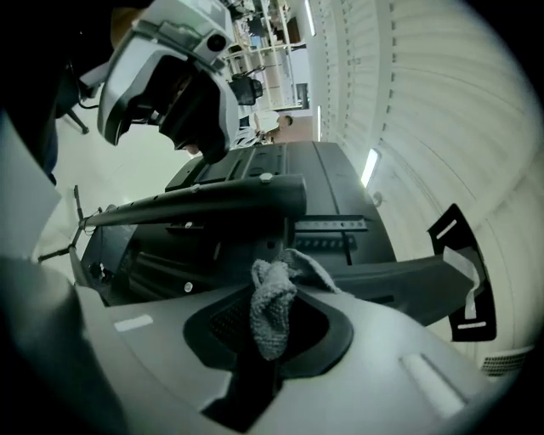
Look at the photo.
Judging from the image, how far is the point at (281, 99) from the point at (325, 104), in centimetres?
142.6
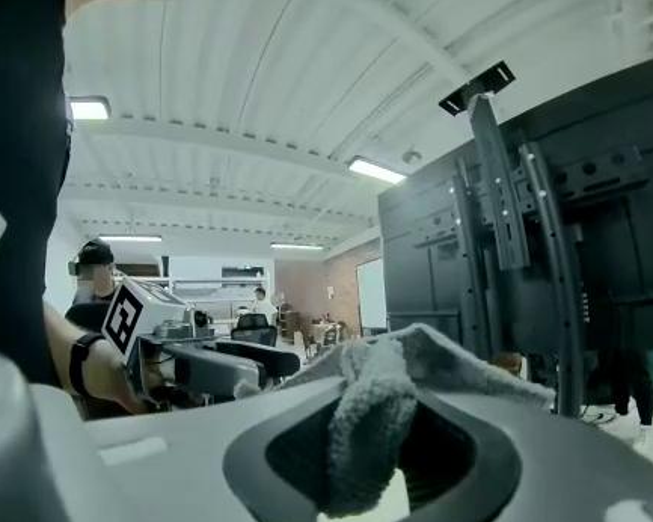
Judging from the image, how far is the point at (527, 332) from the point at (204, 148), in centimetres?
277.0
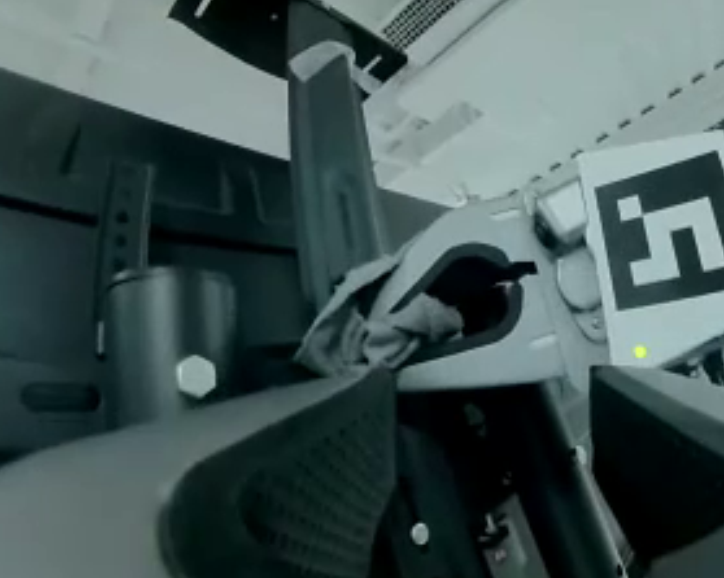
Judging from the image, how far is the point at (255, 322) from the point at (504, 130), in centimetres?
266.5
